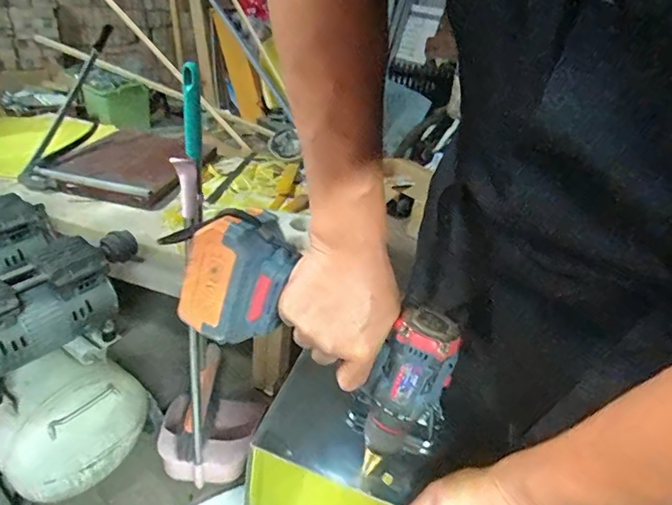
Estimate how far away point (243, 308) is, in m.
0.40
